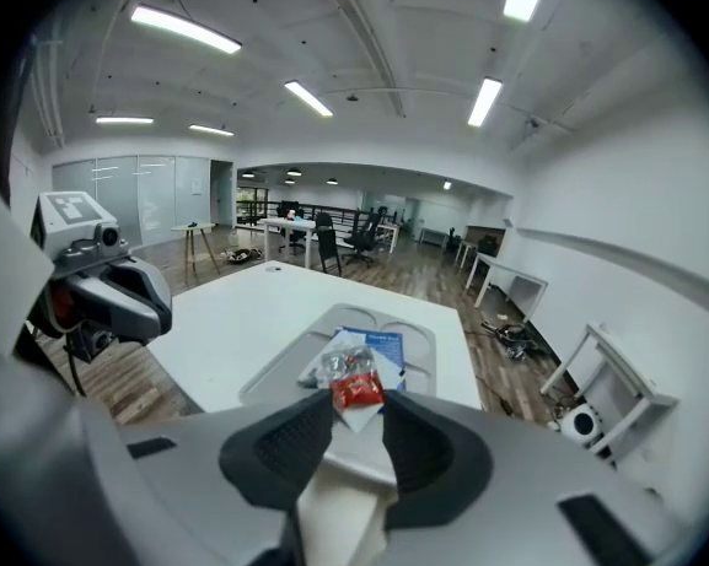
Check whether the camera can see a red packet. Yes.
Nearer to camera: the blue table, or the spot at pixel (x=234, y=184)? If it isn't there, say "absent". absent
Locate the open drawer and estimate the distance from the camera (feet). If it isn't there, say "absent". absent
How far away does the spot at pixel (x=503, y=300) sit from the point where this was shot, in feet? 9.8 feet.
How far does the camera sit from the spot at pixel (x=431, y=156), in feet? 11.0 feet.
